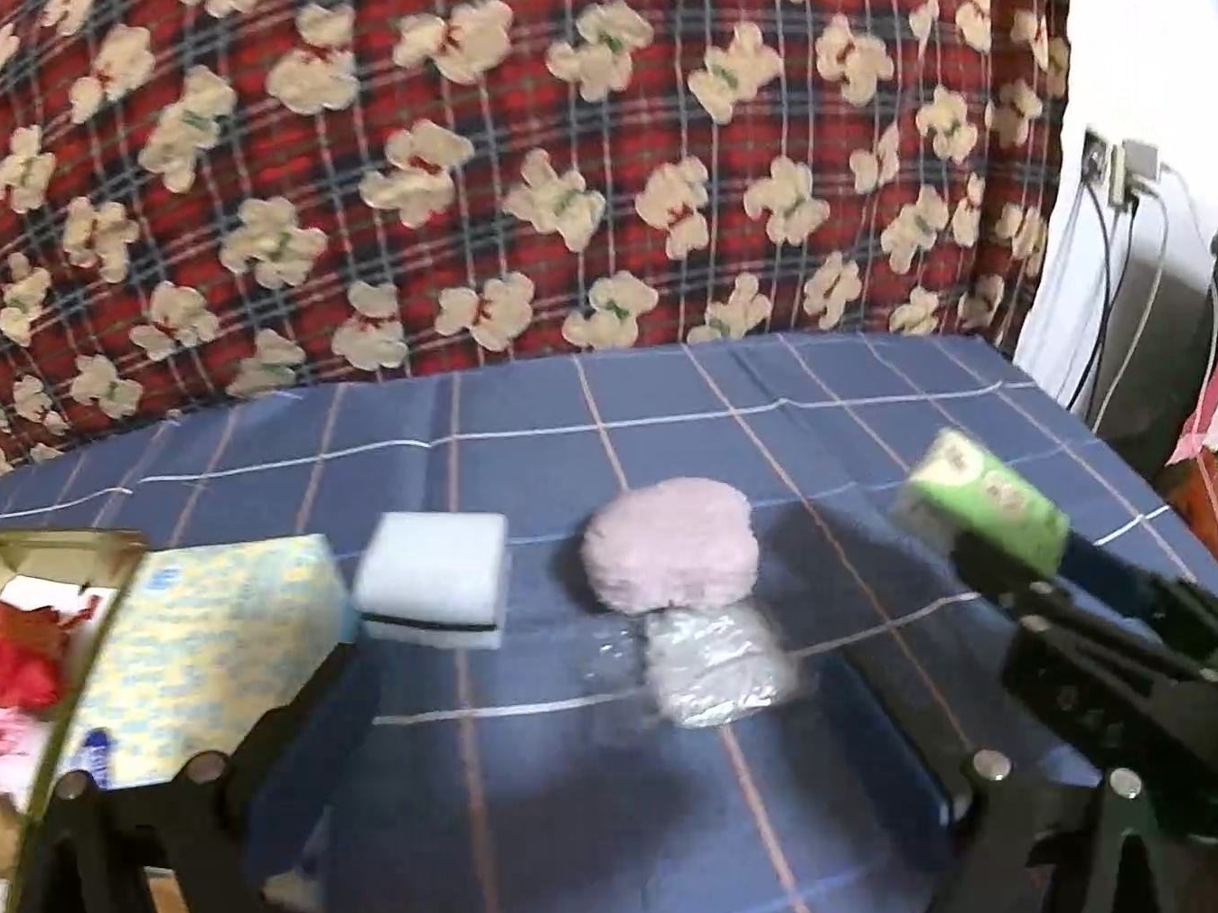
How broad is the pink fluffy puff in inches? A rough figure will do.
I'd put it at 3 inches.
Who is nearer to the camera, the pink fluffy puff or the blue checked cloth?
Looks like the blue checked cloth.
